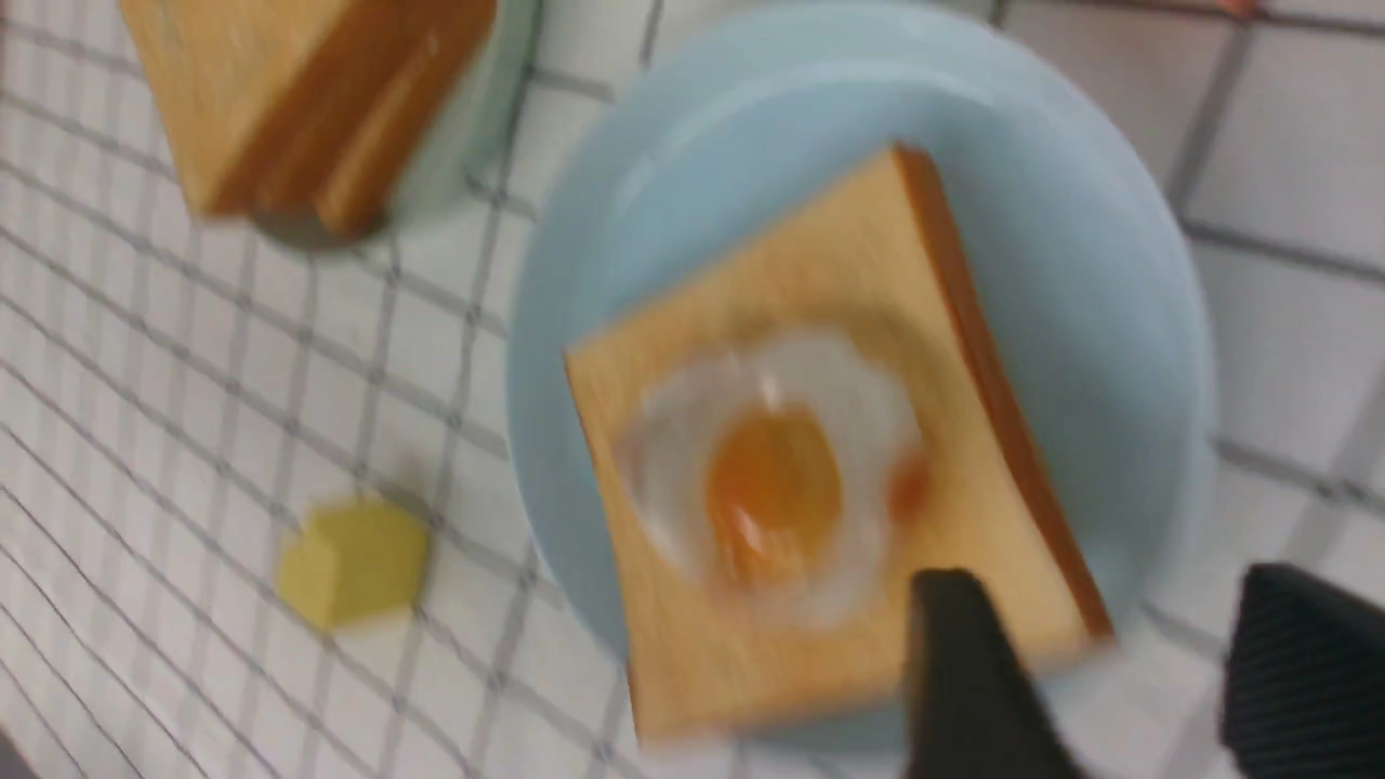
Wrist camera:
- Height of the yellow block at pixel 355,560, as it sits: 0.04 m
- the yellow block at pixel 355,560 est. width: 0.06 m
